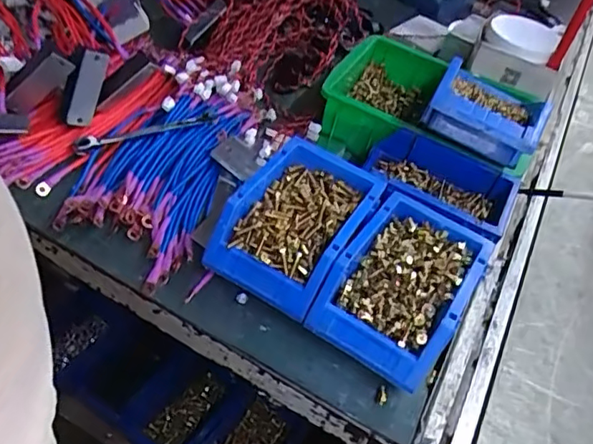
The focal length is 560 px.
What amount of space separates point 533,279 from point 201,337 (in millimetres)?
363

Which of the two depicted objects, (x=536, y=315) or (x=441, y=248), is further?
(x=536, y=315)

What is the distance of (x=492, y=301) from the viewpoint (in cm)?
58.9

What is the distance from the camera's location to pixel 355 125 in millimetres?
637

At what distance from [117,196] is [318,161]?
19.3 centimetres

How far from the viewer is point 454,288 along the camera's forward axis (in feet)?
1.541

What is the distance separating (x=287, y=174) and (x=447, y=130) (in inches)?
6.92

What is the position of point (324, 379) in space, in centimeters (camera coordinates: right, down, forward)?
(2.4, 13.2, 46.9)

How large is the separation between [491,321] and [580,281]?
13.3 cm

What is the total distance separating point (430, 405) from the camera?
46.5cm

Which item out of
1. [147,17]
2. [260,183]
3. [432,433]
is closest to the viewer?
[432,433]

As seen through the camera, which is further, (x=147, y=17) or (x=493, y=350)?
(x=147, y=17)

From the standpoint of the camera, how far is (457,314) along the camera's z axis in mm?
447

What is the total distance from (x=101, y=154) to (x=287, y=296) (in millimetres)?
266

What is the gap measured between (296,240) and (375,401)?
0.490ft

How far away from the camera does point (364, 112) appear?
618mm

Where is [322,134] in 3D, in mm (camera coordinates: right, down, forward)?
(31, -104, 662)

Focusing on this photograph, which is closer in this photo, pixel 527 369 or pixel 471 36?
pixel 527 369

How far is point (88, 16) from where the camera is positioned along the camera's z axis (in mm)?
596

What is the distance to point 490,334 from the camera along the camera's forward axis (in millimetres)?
550

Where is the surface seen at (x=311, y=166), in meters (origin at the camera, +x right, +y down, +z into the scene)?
(0.015, -0.055, 0.555)

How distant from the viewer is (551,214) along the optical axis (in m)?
0.660

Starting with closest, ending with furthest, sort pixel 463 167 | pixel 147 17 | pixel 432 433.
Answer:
pixel 432 433 → pixel 463 167 → pixel 147 17
